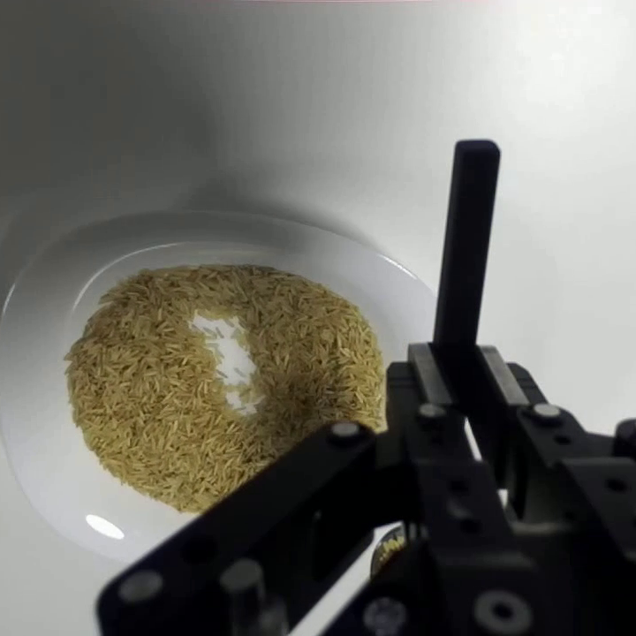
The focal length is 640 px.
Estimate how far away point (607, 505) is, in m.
0.096
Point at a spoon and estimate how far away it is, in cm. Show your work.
Location: (470, 239)
Endpoints: (454, 351), (479, 139)
Span in pixels = √((479 − 454)² + (351 − 139)²) = 213 px
Physical span ≈ 5.3 cm
Depth = focal length × physical span / span in pixels = 640 × 5.3 / 213 = 15.9 cm
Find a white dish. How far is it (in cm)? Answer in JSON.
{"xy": [38, 425], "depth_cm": 31.8}
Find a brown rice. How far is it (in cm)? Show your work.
Location: (154, 405)
Endpoints: (81, 432), (358, 306)
Span in pixels = √((358 − 81)² + (432 − 306)²) = 304 px
Physical span ≈ 15.6 cm
Depth = focal length × physical span / span in pixels = 640 × 15.6 / 304 = 32.8 cm
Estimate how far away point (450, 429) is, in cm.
12.4
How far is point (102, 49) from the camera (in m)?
0.262
